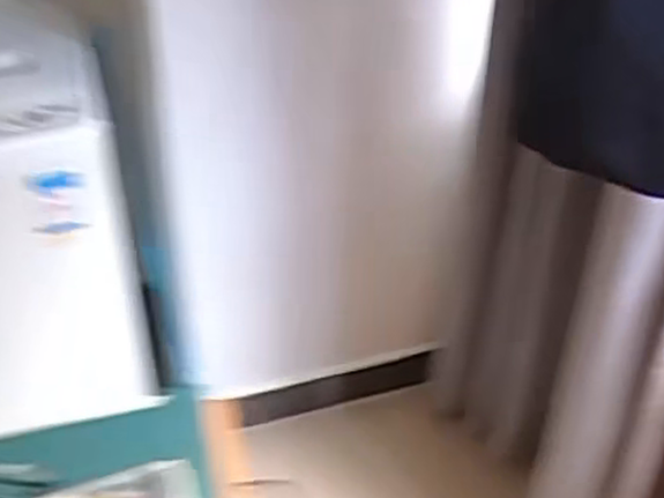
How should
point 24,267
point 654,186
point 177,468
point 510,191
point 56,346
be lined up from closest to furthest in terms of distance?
point 654,186 < point 177,468 < point 24,267 < point 56,346 < point 510,191

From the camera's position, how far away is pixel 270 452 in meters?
1.929

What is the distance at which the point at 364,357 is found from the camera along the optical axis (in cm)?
204.4

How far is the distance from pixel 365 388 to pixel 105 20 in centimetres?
100.9

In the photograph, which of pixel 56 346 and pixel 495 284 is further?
pixel 495 284

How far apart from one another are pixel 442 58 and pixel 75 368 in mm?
949

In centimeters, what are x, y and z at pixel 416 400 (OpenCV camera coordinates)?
(20.3, 35.9, 206.2)

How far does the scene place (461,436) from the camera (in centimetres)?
204.5

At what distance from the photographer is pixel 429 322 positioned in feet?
6.680

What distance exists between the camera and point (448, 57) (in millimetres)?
1557

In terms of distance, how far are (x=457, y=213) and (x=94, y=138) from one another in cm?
82.4

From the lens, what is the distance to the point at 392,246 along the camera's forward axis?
6.318 feet

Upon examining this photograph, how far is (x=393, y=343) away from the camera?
2045 mm

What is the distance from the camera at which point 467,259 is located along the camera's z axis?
197.1 cm

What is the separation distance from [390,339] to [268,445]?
1.221ft

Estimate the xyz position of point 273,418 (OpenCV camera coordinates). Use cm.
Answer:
(-13.0, 38.1, 196.9)

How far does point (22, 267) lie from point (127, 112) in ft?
1.873

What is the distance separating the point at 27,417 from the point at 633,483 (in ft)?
3.844

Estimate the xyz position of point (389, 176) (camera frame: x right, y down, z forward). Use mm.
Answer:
(123, -154, 1798)

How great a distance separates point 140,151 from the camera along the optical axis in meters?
1.902

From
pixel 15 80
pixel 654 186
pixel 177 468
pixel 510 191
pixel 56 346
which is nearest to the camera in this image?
pixel 654 186

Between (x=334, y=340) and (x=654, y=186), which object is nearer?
(x=654, y=186)

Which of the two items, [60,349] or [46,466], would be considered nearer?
[46,466]
